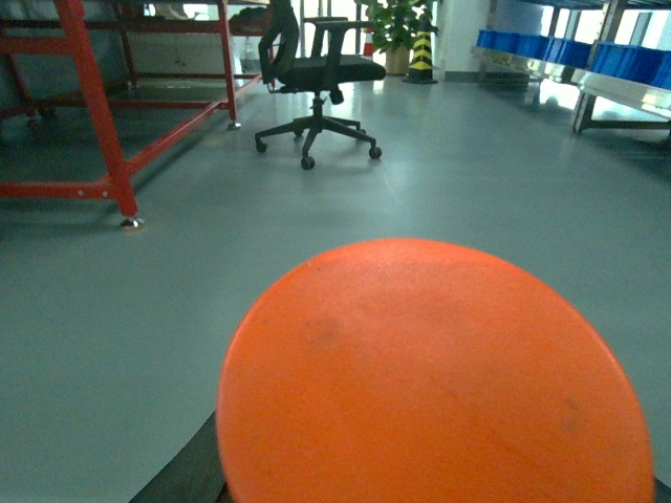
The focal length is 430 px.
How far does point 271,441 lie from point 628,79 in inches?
100.29

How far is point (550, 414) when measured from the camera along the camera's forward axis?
0.212ft

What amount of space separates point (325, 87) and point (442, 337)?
1.982m

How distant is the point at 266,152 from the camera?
7.134ft

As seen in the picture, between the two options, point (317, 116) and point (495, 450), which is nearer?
point (495, 450)

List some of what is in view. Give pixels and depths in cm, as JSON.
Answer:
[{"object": "capacitor", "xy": [430, 378], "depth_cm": 6.8}]

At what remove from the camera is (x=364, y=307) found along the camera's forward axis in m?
0.080

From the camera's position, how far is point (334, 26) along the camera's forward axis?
5.715 ft

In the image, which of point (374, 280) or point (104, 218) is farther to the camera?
point (104, 218)

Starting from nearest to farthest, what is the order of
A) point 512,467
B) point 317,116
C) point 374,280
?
point 512,467
point 374,280
point 317,116

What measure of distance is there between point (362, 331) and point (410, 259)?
19mm

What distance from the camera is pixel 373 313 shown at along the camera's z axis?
0.257ft

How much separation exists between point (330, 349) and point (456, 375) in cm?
2.2

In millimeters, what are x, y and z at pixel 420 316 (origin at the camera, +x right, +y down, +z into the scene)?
(14, 10, 77)

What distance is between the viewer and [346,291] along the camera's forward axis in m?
0.083

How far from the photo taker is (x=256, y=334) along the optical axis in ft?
0.257

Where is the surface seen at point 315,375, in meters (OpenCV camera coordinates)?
(-0.005, 0.019, 0.071)

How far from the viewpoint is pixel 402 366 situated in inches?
2.76
